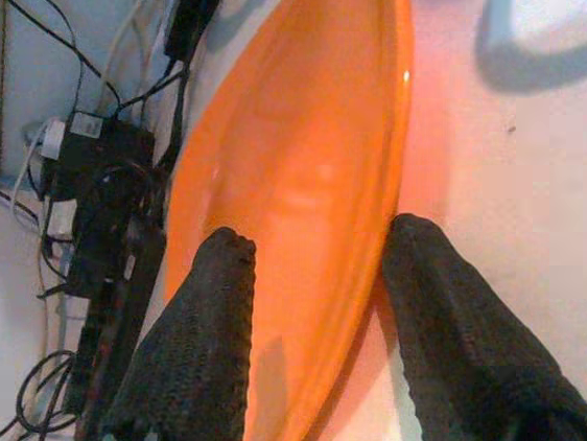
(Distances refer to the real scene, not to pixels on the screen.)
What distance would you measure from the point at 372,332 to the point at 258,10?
0.827 ft

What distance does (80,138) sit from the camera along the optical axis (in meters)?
0.502

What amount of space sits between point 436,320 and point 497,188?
0.042 metres

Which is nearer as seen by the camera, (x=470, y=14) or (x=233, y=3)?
(x=470, y=14)

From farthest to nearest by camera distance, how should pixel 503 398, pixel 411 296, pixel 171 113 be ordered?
pixel 171 113 → pixel 411 296 → pixel 503 398

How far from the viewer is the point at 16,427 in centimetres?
48.9

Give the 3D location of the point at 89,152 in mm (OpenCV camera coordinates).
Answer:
(-248, -83, 499)

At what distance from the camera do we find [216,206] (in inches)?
9.67

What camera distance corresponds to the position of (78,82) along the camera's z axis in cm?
51.9

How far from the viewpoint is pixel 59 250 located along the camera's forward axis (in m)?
0.549

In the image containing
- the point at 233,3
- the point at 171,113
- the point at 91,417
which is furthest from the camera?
the point at 171,113

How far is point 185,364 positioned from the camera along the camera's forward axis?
0.203 ft

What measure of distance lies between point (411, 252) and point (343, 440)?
6.6 cm

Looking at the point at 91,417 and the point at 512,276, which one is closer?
the point at 512,276

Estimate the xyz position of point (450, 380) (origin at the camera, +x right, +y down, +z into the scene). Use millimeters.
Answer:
(24, 25, 65)

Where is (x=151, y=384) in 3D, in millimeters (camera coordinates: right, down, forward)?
(-20, 24, 60)

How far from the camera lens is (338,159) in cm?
15.3

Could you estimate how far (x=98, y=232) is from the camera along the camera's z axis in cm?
40.7

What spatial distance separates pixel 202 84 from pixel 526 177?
0.347 meters

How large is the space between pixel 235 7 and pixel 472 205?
1.013 ft

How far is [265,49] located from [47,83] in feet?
1.416

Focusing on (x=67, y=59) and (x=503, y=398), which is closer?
(x=503, y=398)

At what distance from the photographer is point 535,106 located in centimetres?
9.3
